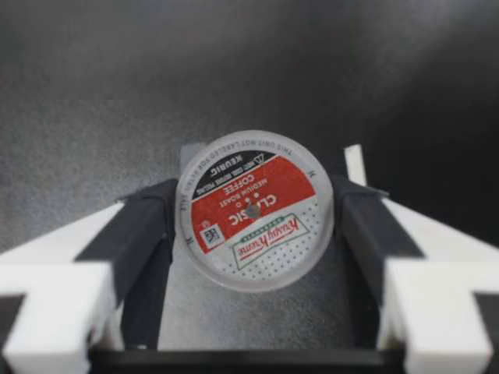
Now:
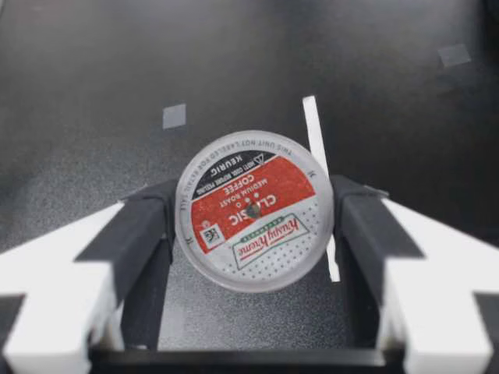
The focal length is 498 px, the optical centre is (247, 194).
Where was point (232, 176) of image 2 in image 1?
moved
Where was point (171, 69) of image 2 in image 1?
[188, 94]
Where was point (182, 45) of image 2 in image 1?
[199, 62]
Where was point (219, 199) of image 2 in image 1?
moved
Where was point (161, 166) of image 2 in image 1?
hidden
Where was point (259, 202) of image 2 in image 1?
moved
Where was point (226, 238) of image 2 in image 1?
moved
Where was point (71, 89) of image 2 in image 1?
[71, 112]
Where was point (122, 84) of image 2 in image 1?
[130, 109]
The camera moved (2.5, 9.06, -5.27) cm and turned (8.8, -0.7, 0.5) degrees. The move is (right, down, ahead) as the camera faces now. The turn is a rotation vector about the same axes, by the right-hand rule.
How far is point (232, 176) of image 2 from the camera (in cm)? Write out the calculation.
Match in image 1: it moved, so can't triangulate
Depth ≈ 11.9 cm
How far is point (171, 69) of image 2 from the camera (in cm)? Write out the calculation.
Match in image 1: (188, 94)
Lens distortion: small
Without the rotation = (188, 94) rotated by (-8.8, 0.7, -0.5) degrees = (195, 172)
Parallax in y = 172 − 69 = 103 px
Pixels from centre = 172 − 194 = -22 px
Depth = (focal length × move down − pixels from centre × move ahead) / parallax = (498 × 9.06 − (-22) × (-5.27)) / 103 = (4511.88 − 115.94) / 103 = 4395.94 / 103 = 42.7 cm
